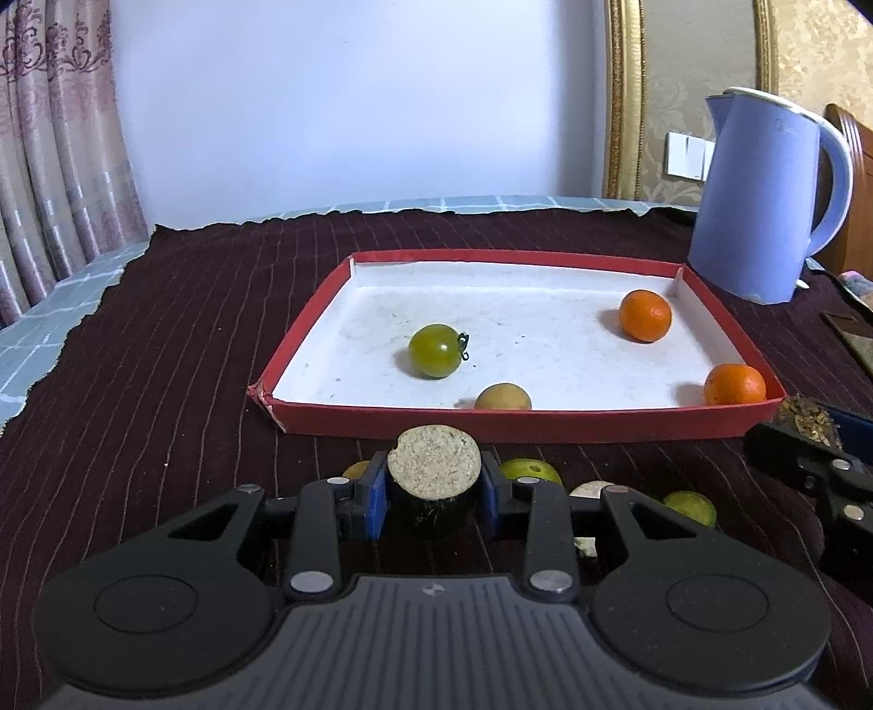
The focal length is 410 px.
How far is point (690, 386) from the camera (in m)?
0.24
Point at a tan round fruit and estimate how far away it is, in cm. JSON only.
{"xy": [503, 397], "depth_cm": 21.0}
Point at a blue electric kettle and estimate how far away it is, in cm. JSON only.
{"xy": [763, 197], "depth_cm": 28.4}
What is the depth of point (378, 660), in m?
0.04
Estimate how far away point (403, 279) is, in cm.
35.5
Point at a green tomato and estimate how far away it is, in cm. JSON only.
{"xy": [435, 350], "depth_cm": 24.7}
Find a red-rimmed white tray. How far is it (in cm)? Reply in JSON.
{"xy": [382, 415], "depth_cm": 20.1}
